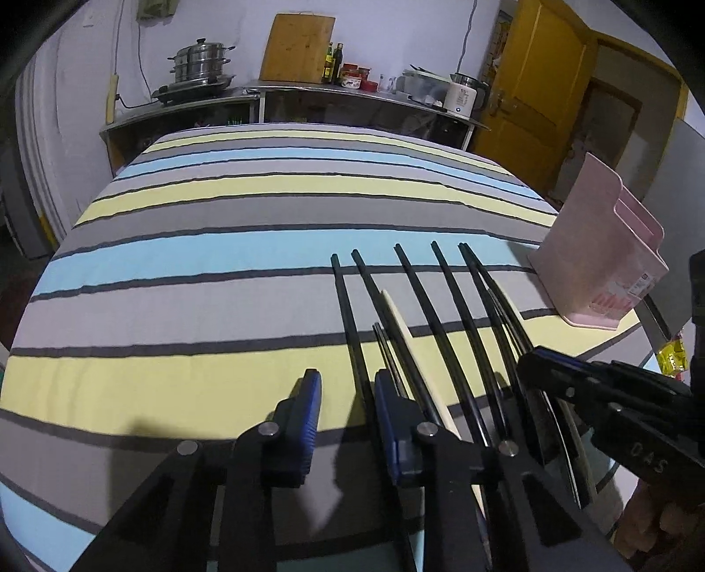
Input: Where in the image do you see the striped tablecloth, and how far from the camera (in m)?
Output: 220,264, 0.166 metres
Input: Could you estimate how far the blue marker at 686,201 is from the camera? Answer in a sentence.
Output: I don't see the blue marker anywhere in the frame.
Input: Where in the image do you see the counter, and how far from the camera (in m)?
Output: 309,97, 1.079 metres
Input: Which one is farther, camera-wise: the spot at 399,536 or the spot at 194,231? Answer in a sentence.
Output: The spot at 194,231 is more distant.
